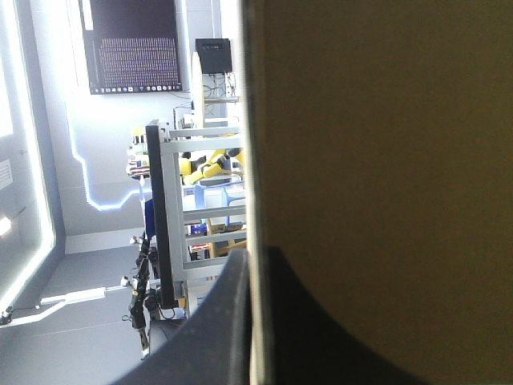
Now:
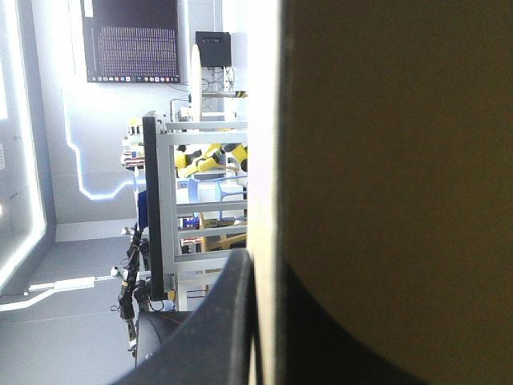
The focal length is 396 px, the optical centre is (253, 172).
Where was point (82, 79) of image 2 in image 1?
[85, 91]
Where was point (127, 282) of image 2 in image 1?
[137, 291]
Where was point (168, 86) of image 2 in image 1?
[170, 94]
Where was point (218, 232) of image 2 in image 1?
[226, 237]
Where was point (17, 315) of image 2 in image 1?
[29, 329]
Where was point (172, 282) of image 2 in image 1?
[182, 290]
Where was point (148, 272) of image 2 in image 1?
[158, 280]
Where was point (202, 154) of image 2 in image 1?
[207, 160]
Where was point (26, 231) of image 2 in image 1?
[35, 244]
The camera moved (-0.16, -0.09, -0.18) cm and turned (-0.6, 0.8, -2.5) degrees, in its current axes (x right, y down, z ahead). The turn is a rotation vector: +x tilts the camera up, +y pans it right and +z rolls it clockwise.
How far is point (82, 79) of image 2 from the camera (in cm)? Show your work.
In image 1: (85, 91)
Lens distortion: small
Corrected for the turn = (85, 91) rotated by (0.6, -0.8, 2.5) degrees = (82, 79)
Shift in x = 82 - 82 = 0 px, too small to triangulate
Depth ≈ 607.4 cm
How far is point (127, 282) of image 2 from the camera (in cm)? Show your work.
In image 1: (137, 291)
Lens distortion: small
Corrected for the turn = (137, 291) rotated by (0.6, -0.8, 2.5) degrees = (126, 282)
Shift in x = 126 - 127 = -1 px, too small to triangulate
Depth ≈ 208.4 cm
